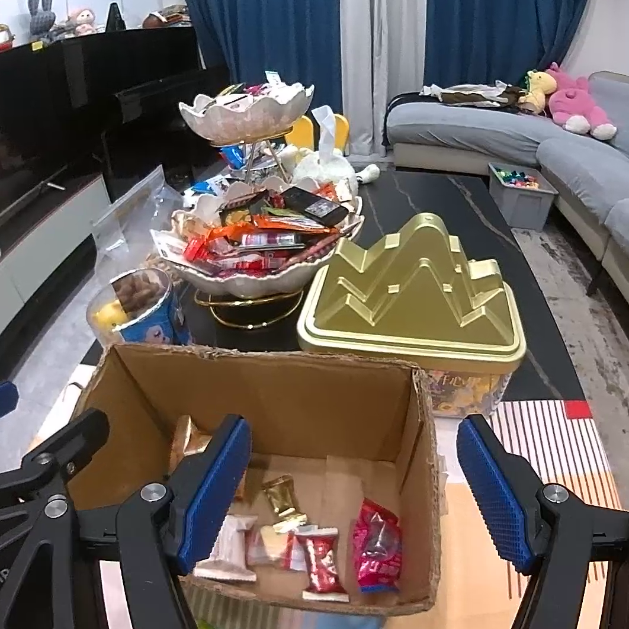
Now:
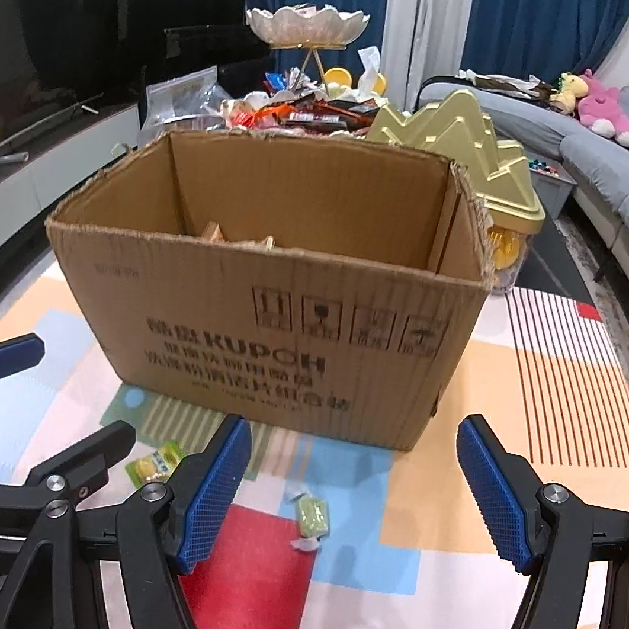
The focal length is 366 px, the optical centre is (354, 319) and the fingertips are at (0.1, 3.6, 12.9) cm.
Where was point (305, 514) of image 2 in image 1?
out of view
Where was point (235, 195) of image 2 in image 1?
[197, 394]
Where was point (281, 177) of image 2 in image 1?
[238, 386]
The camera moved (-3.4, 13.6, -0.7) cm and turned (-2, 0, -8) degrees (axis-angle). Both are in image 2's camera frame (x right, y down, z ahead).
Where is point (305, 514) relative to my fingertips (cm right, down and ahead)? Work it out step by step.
Same point in image 1: out of view, so can't triangulate
Estimated depth ≈ 19.1 cm
Right of the camera ≈ -2.8 cm
Down from the camera ≈ 11.4 cm
Offset = (right, down, depth) - fingertips = (-2.8, 11.4, 19.1) - (0.1, 3.6, 12.9) = (-2.9, 7.8, 6.2) cm
Between the fingers? no
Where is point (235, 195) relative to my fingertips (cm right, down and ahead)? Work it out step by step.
Same point in image 1: (197, 394)
Lens distortion: too large to triangulate
Estimated depth ≈ 27.8 cm
Right of the camera ≈ -9.8 cm
Down from the camera ≈ -10.2 cm
Offset = (right, down, depth) - fingertips = (-9.8, -10.2, 27.8) - (0.1, 3.6, 12.9) = (-9.9, -13.8, 14.9) cm
Between the fingers? no
